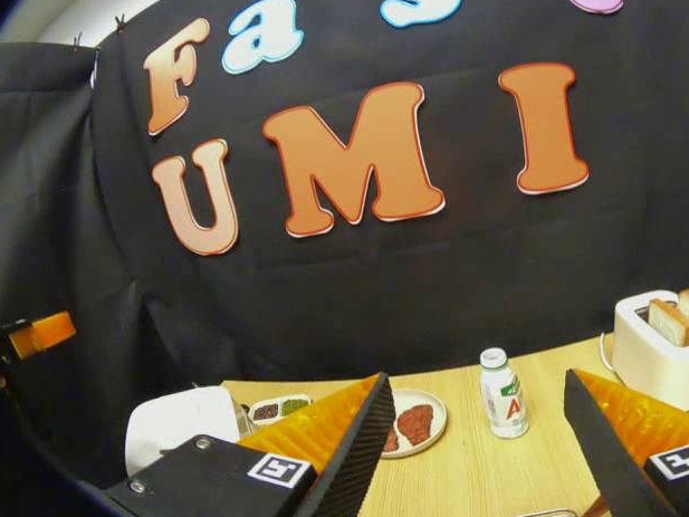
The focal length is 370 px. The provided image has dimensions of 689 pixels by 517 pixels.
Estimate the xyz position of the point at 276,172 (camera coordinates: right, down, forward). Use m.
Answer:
(-0.166, -0.213, 0.802)

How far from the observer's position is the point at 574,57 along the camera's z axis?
0.506 metres

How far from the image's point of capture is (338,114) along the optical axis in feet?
2.331

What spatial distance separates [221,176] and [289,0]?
517 mm

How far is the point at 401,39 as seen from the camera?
2.021 ft

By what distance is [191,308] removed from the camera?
1048 millimetres

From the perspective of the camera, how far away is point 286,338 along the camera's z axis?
94.6cm

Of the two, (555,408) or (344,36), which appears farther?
(344,36)

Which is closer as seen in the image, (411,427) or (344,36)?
(411,427)

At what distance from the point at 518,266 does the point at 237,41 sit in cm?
92.7

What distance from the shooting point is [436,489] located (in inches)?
16.45

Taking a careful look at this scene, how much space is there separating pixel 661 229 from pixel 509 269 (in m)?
0.369

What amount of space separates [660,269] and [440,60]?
73.0 cm

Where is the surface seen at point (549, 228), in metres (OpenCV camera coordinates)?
(0.413, -0.065, 0.641)

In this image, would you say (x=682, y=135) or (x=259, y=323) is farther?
(x=259, y=323)

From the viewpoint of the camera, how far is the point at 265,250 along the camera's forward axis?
2.873ft

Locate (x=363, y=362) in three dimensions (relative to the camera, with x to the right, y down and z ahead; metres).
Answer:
(0.033, 0.298, 0.890)

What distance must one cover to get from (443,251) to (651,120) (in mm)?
566

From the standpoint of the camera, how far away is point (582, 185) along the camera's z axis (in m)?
0.589

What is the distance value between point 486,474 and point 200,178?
0.940m

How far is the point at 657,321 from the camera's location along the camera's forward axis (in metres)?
0.358
